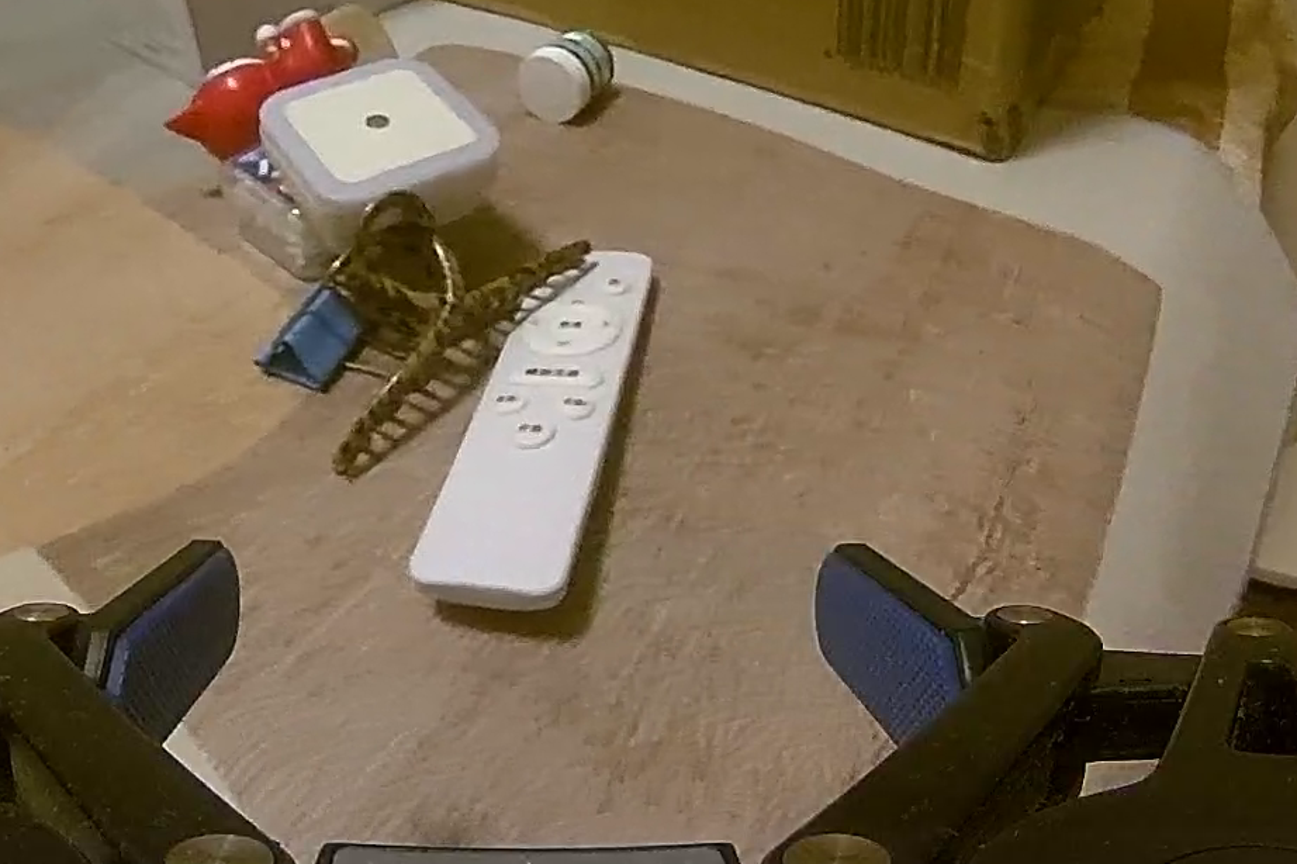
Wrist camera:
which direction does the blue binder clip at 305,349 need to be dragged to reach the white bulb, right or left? right
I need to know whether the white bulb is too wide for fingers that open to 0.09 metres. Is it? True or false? false
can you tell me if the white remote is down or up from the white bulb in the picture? down
